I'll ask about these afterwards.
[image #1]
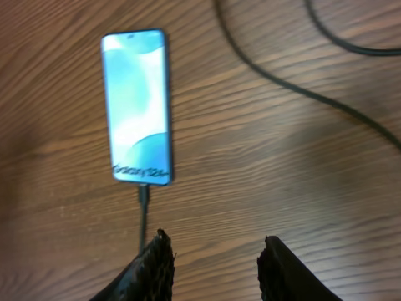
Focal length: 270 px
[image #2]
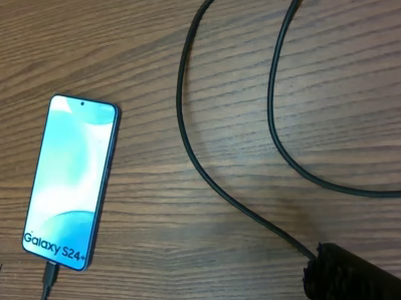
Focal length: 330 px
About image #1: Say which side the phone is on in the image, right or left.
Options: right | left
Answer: left
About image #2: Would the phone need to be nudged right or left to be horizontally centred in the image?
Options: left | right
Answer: right
